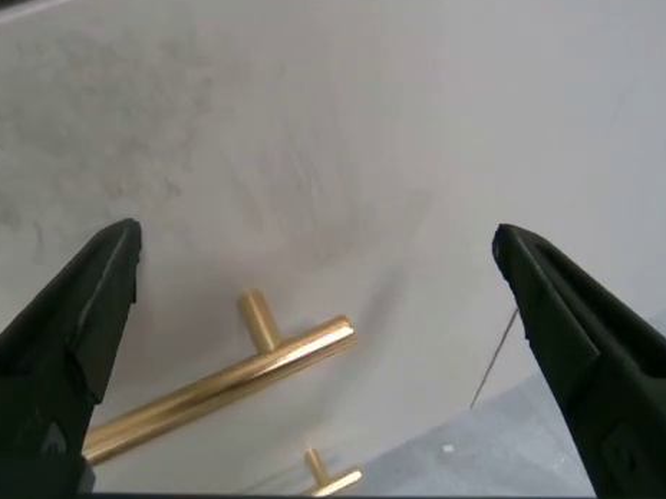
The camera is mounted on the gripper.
> What depth does the camera see point 145,189 at? Tell me briefly.
It's about 13.0 centimetres away.
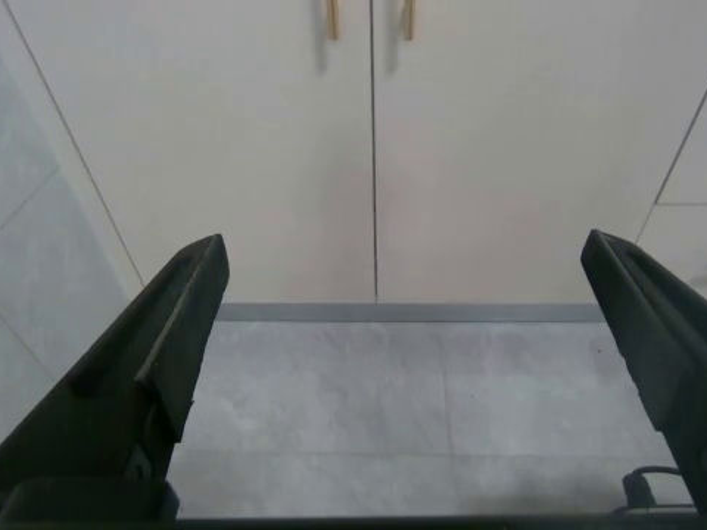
> What depth does the camera see point 15,31 at? Tell me briefly.
It's about 55.2 centimetres away.
